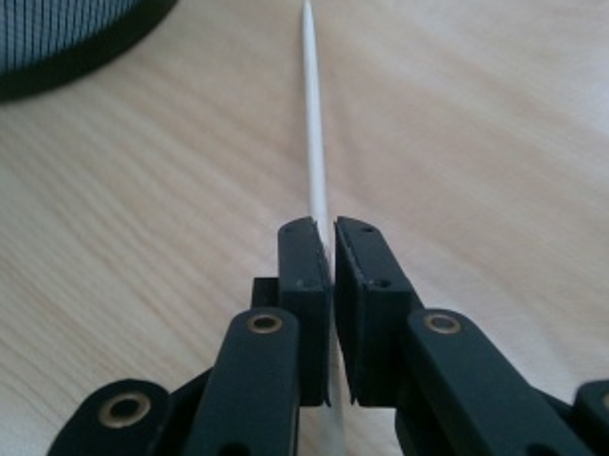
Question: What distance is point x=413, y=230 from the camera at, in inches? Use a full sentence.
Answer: The depth of point x=413, y=230 is 6.1 in.

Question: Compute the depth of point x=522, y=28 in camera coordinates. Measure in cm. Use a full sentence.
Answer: Point x=522, y=28 sits 19.7 cm from the camera.

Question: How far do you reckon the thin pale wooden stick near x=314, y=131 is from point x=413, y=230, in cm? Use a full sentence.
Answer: A string stretched from the thin pale wooden stick near x=314, y=131 to point x=413, y=230 would measure 5.5 cm.

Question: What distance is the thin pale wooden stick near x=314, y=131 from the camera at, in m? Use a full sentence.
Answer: The distance between the lens and the thin pale wooden stick near x=314, y=131 is 0.171 m.

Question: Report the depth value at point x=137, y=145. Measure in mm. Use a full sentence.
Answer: The distance between the lens and point x=137, y=145 is 180 mm.

